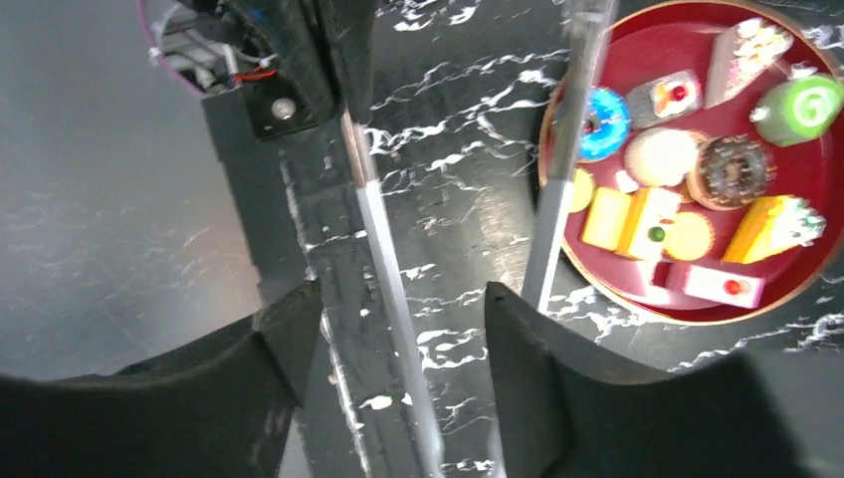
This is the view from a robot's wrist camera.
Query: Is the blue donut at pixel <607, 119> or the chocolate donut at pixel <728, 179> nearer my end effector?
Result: blue donut
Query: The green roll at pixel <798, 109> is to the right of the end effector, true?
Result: Yes.
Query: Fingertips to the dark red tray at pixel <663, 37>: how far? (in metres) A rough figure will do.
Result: 0.42
